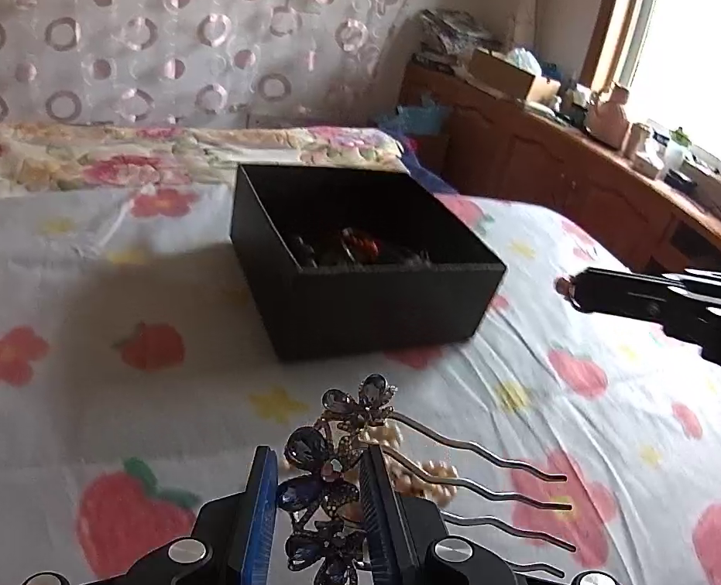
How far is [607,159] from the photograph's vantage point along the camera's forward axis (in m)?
1.353

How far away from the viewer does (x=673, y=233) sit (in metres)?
1.178

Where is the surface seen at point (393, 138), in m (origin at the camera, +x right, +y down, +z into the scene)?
(0.108, -0.488, 1.460)

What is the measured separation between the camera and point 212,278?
0.281 m

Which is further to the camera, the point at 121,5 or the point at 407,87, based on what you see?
the point at 407,87

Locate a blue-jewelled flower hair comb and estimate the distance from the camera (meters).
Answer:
(322, 511), 0.119 meters

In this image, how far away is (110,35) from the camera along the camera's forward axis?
1.535 meters

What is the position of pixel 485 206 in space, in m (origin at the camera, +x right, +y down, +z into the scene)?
(0.134, -0.094, 0.496)

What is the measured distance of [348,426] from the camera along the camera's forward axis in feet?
0.421

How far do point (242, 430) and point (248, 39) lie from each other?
2042 millimetres

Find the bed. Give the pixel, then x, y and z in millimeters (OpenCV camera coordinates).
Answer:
[27,435], at (-142, 58, 161)

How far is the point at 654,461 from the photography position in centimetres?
24.1

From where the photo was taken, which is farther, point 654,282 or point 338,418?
point 654,282

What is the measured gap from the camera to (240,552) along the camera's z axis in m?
0.073

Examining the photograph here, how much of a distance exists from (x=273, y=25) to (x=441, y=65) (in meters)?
0.794

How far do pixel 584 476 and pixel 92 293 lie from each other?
293 millimetres

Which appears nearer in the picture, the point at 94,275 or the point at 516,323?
the point at 94,275

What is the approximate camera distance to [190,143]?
1.201 metres

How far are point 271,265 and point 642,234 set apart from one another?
1383 millimetres
